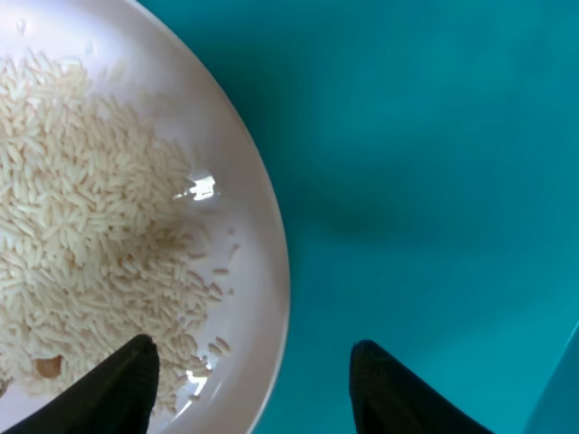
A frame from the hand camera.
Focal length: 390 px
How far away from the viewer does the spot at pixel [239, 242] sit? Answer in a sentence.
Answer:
The distance from the camera to the spot at pixel [239, 242] is 0.122 m.
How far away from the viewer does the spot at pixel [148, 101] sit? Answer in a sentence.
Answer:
The distance from the camera to the spot at pixel [148, 101] is 0.112 m.
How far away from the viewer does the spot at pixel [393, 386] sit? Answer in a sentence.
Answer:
The distance from the camera to the spot at pixel [393, 386] is 0.071 m.
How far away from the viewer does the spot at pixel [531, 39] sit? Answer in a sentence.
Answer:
The distance from the camera to the spot at pixel [531, 39] is 0.120 m.
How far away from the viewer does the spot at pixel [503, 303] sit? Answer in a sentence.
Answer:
The distance from the camera to the spot at pixel [503, 303] is 0.138 m.
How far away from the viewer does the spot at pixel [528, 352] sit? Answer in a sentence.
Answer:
The distance from the camera to the spot at pixel [528, 352] is 0.142 m.
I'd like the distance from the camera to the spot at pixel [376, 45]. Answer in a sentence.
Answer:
From the look of it, the spot at pixel [376, 45] is 0.117 m from the camera.
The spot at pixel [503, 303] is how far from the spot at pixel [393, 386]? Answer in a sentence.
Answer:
The actual distance between the spot at pixel [393, 386] and the spot at pixel [503, 303] is close to 0.085 m.
